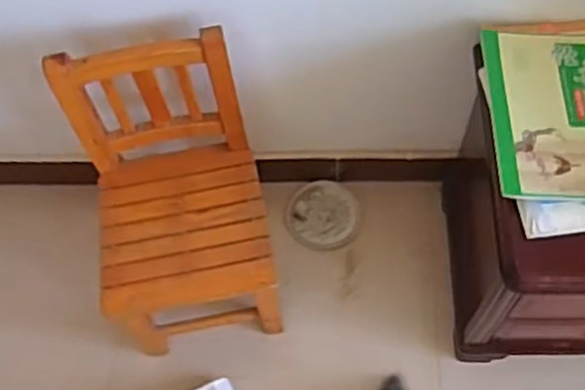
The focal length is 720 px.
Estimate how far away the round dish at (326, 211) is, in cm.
145.3
